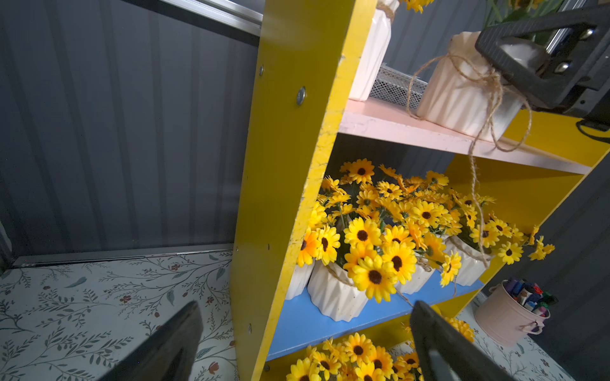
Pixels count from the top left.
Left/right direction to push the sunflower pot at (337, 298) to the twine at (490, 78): right.
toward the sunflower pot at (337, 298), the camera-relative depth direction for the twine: farther
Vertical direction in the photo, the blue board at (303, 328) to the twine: up.
